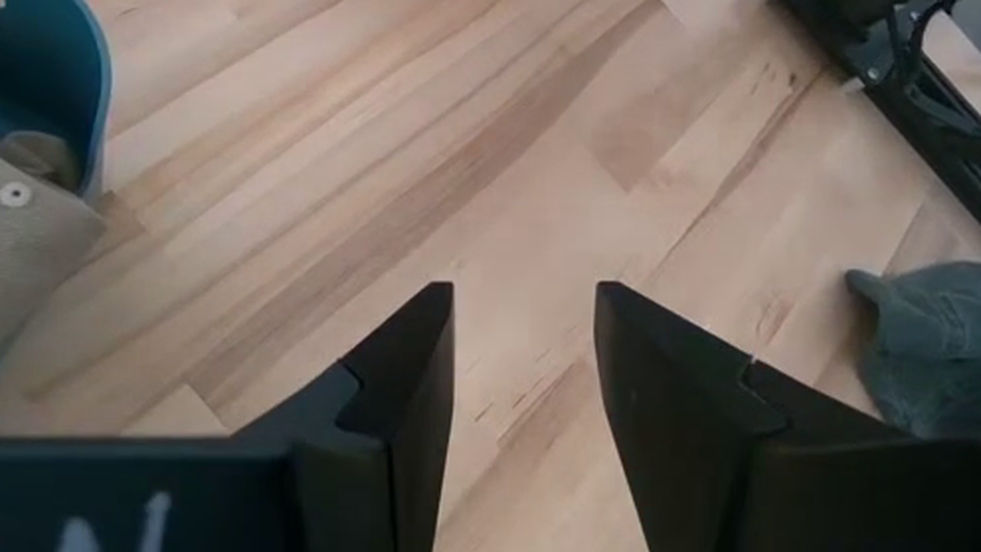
gripper pushed 3.1 inches where it points... still short of the blue basket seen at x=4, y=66? Answer yes or no.
=> Yes.
As viewed from the wrist camera, by how much is the blue basket above or below the gripper's line in inches? Answer in a sentence.
=> Viewed through the wrist-mounted camera, the blue basket is displaced vertically from the gripper's boresight by 0.7 inches up.
What side-to-side motion aligns the claw with the blue basket in inches? Answer in a sentence.
=> The side offset from the fingertips to the blue basket works out to 8.4 inches to the left.
